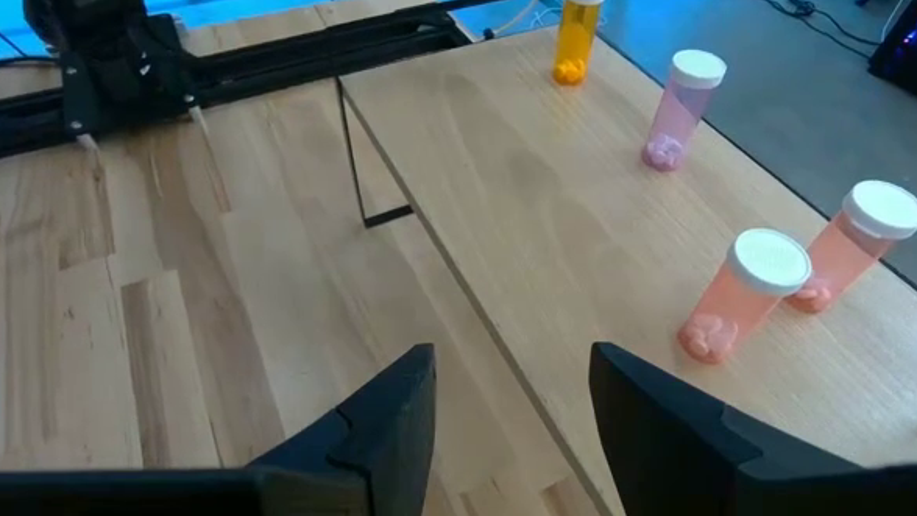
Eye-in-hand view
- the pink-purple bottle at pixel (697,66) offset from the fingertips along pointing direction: 175 mm
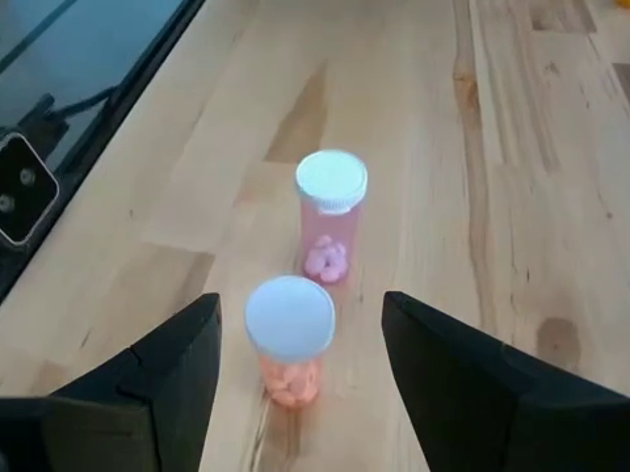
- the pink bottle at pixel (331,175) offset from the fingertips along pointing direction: 58 mm
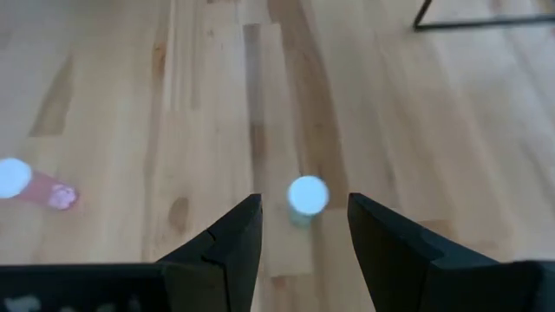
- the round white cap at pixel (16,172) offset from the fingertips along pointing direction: 78 mm
